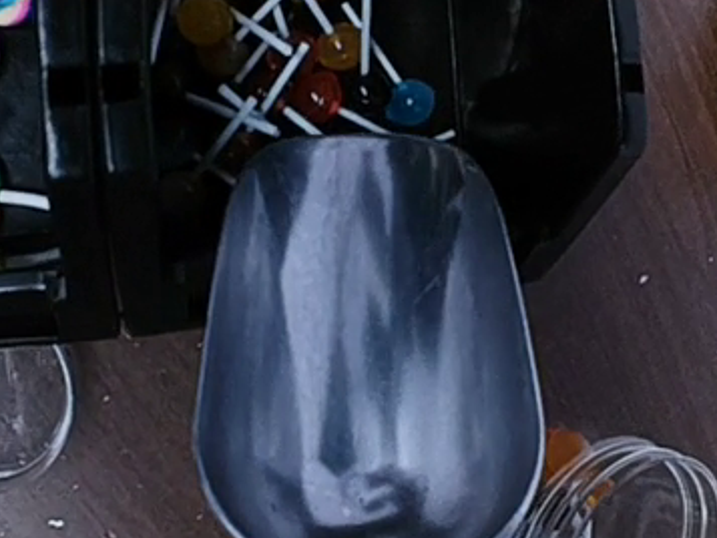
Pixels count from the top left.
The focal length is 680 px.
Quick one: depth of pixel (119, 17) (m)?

Around 0.108m.

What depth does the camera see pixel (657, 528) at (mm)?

About 310mm from the camera.

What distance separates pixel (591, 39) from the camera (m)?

Its depth is about 0.152m.

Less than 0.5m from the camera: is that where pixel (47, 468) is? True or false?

True

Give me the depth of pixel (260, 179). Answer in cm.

14.2cm, roughly.

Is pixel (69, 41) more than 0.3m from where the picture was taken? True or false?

False

